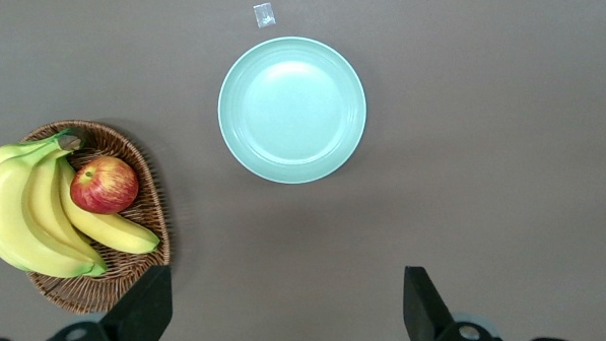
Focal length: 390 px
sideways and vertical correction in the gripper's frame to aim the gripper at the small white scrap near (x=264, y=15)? Left: 0.058m; up: 0.180m
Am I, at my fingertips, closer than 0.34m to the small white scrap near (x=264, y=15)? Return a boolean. False
